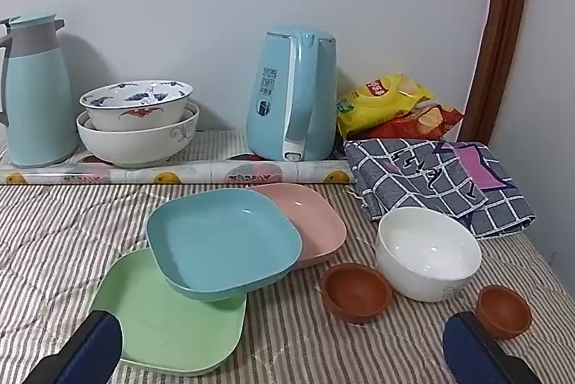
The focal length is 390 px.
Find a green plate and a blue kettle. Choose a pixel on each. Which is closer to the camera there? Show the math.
Green plate: at (173, 332), depth: about 33.3 cm
Blue kettle: at (291, 112), depth: about 50.0 cm
Compare the depths: 33.3 < 50.0
Closer to the camera: green plate
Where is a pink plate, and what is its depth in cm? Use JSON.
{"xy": [315, 219], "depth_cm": 48.7}
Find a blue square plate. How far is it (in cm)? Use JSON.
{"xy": [225, 242], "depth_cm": 39.3}
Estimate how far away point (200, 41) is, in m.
0.616
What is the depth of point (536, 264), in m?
0.467
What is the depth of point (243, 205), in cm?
42.6
